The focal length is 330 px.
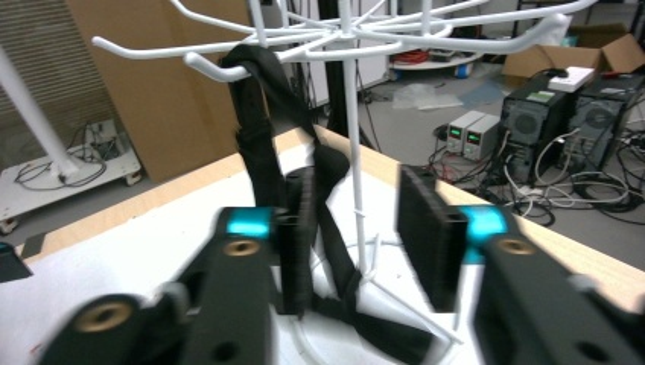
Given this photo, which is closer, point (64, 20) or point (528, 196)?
point (528, 196)

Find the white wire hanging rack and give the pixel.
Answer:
(353, 152)

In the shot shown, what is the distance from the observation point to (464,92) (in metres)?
2.433

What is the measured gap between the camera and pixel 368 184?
40.8 centimetres

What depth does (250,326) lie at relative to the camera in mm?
48

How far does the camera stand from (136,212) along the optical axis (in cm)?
44.3

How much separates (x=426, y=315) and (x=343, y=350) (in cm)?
6.9

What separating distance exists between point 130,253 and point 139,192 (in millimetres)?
1563

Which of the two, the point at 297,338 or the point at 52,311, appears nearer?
the point at 297,338

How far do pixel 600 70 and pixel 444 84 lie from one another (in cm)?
96.0

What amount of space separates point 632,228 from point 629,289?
4.017 feet

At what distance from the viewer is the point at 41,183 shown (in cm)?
172.5

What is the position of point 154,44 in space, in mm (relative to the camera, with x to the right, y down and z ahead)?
(-774, -634, 1516)

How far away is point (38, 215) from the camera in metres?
1.658

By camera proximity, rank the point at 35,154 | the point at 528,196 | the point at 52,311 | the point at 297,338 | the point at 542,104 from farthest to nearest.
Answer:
the point at 35,154 > the point at 528,196 > the point at 542,104 > the point at 52,311 > the point at 297,338

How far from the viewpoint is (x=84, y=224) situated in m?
0.441

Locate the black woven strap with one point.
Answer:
[262,145]

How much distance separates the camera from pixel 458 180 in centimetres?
154.1

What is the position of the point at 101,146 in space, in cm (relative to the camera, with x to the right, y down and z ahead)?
(-123.5, -19.7, 183.5)
